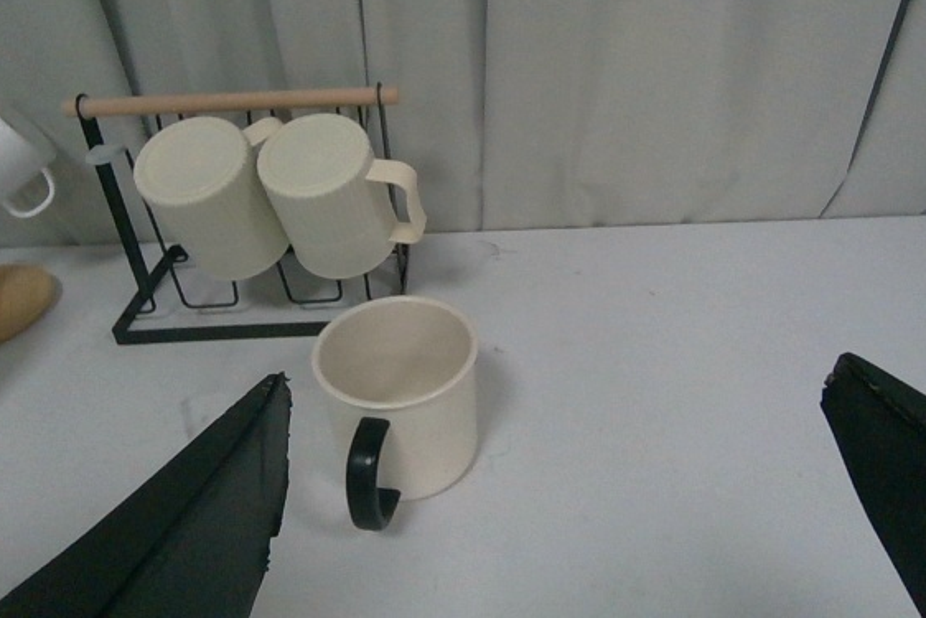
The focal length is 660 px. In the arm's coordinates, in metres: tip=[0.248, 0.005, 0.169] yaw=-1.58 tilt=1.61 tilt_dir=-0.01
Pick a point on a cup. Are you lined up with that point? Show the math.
Cup: at (396, 358)
Spot straight below the gripper: below the image
Gap right in the image ≈ -0.070 m
Gap up in the image ≈ 0.268 m
Image right, in the arm's axes = (cos(yaw), sin(yaw)) = (cos(-1.58), sin(-1.58)) = (-0.009, -1.000)
Image up, in the arm's axes = (-sin(yaw), cos(yaw)) = (1.000, -0.009)
Move = gap right · image right + gap up · image up = -0.070 · (-0.009, -1.000) + 0.268 · (1.000, -0.009) = (0.269, 0.068) m
Target = tip + move = (0.248, 0.005) + (0.269, 0.068) = (0.517, 0.073) m
Length of the move = √(0.269² + 0.068²) = 0.277 m
Lined up (within 0.02 m)? 0.277 ≥ 0.02, so no
